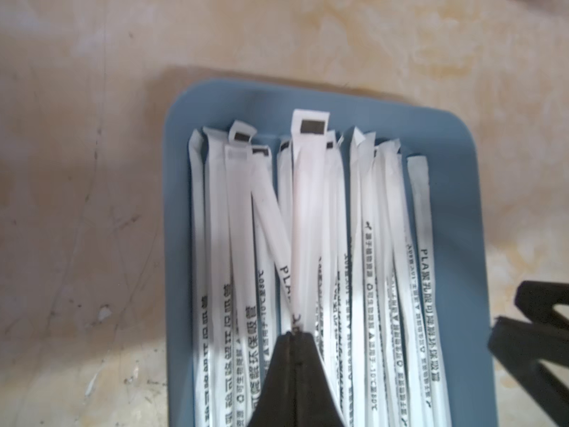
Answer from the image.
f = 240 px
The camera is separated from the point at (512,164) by 8.8 inches.
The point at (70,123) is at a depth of 5.0 inches.
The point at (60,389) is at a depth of 4.7 inches.
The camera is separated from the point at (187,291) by 5.0 inches.
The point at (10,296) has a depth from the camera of 4.5 inches.
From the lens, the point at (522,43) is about 9.4 inches away.
